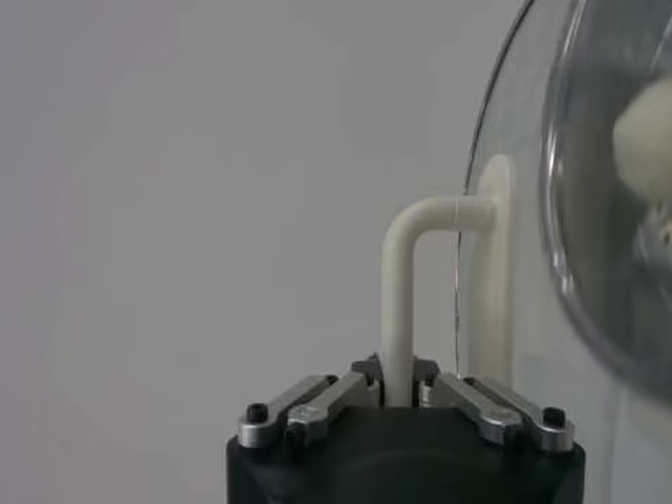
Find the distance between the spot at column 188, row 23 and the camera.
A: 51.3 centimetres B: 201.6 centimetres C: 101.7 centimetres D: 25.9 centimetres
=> A: 51.3 centimetres
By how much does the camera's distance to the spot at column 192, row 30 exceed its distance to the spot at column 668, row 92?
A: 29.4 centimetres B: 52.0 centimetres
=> A: 29.4 centimetres
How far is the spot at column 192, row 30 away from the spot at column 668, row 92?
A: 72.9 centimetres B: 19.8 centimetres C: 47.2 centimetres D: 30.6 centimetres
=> C: 47.2 centimetres
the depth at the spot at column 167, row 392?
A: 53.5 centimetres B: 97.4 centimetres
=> A: 53.5 centimetres
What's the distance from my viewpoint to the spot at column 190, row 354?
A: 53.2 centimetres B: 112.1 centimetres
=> A: 53.2 centimetres
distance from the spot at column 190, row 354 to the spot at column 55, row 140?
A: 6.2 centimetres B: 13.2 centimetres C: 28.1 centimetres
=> C: 28.1 centimetres
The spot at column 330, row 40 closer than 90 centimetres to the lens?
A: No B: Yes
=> B: Yes
